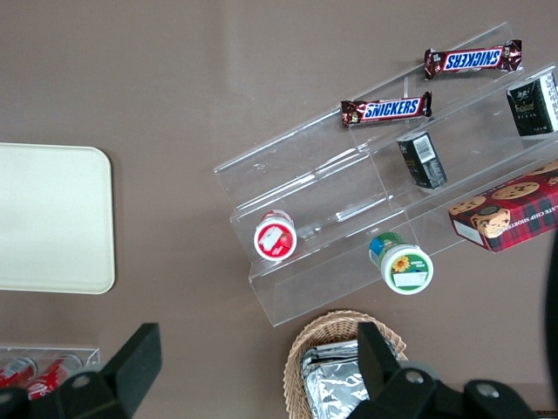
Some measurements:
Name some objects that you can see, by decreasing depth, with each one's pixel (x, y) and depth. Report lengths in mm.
- wicker basket: [336, 326]; 591 mm
- clear plastic organizer: [342, 188]; 566 mm
- silver foil bag: [334, 384]; 517 mm
- Snickers candy bar: [353, 113]; 499 mm
- small black box: [418, 150]; 441 mm
- white tub with red lid: [275, 238]; 406 mm
- white tub with green lid: [406, 269]; 356 mm

